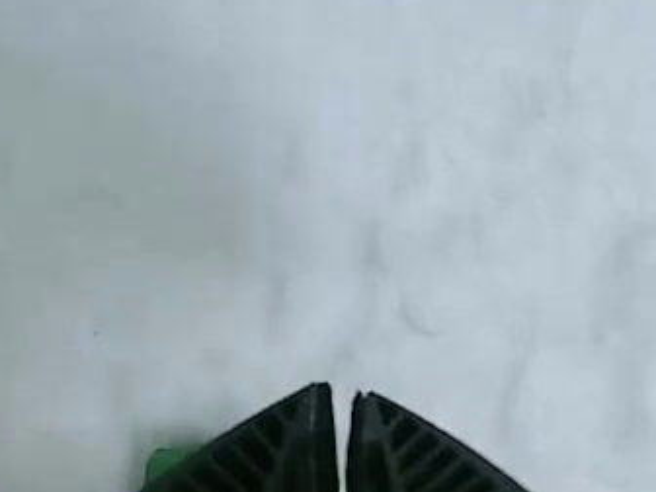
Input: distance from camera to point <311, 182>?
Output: around 6.2 inches
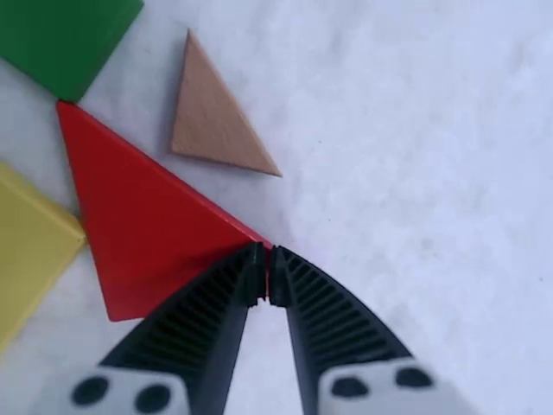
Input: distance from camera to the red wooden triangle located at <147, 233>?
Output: around 4.6 inches
